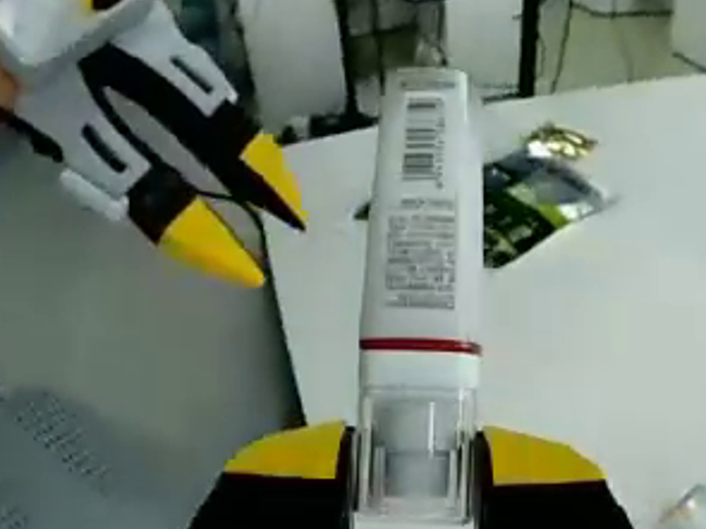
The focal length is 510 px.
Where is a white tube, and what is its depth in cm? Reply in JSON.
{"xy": [417, 417], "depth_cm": 10.3}
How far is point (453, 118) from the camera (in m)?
0.137
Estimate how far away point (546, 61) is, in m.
2.646
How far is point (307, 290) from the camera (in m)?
0.353
